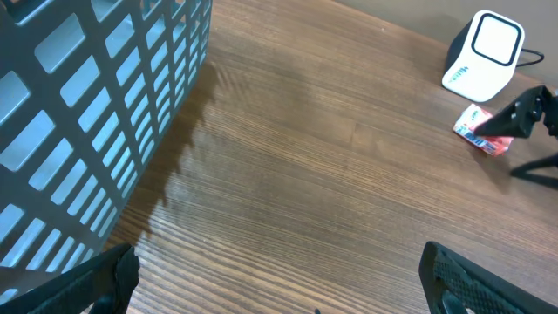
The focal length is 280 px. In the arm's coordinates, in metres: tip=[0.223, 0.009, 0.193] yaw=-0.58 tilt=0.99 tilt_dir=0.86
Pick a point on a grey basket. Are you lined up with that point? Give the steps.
Grey basket: at (103, 57)
Going straight down, the gripper lands at: (235, 296)
Offset right in the image ≈ -0.088 m
Offset up in the image ≈ 0.096 m
Image right, in the arm's axes = (cos(yaw), sin(yaw)) = (cos(-0.58), sin(-0.58)) = (0.836, -0.548)
Image up, in the arm's axes = (-sin(yaw), cos(yaw)) = (0.548, 0.836)
Move = offset right × image right + offset up × image up = -0.088 × (0.836, -0.548) + 0.096 × (0.548, 0.836) = (-0.021, 0.128) m
New position = tip + move = (0.223, 0.009) + (-0.021, 0.128) = (0.202, 0.137) m
Length of the move = √((-0.021)² + 0.128²) = 0.130 m
Lined up (within 0.02 m)? 0.130 ≥ 0.02, so no
